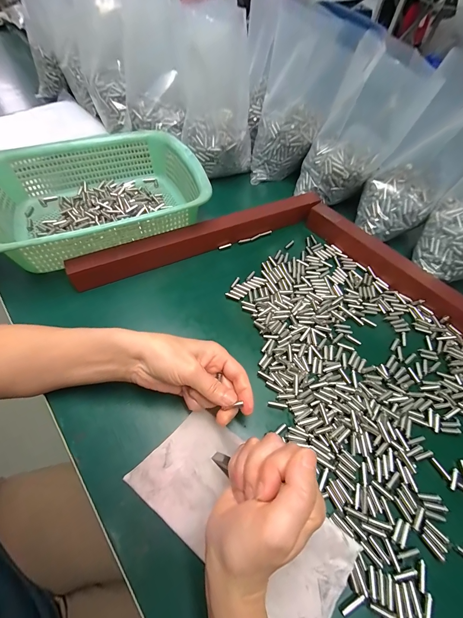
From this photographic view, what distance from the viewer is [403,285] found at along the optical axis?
0.376 metres

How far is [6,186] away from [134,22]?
320 mm

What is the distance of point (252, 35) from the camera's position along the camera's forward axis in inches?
18.01

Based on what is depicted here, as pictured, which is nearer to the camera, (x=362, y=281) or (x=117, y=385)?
(x=117, y=385)

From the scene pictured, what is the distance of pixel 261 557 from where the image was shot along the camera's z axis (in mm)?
148

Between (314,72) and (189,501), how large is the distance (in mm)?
559

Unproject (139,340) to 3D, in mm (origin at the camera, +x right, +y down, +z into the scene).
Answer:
(-84, 29, 239)

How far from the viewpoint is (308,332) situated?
0.334 meters

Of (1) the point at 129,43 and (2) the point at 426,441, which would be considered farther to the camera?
(1) the point at 129,43

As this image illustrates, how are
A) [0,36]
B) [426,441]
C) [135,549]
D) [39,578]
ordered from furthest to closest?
[0,36]
[39,578]
[426,441]
[135,549]

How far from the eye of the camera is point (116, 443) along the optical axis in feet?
0.844

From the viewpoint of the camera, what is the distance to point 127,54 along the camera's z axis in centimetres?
43.5

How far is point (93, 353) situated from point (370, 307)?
1.135 feet

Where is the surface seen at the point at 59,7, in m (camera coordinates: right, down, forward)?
(-0.351, -0.615, 0.536)

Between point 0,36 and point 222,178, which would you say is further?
point 0,36

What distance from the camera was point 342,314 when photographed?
0.353m

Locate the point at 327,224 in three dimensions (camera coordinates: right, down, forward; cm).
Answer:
(15.5, -13.6, 42.3)

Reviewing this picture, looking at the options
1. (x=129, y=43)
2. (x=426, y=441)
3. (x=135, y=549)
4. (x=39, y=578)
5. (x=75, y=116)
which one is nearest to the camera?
(x=135, y=549)

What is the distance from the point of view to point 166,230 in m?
0.374

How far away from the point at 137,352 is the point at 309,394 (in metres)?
0.187

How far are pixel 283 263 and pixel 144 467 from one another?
31.1cm

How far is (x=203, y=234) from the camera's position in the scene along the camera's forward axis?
378 mm

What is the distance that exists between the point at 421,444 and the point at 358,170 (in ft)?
1.257
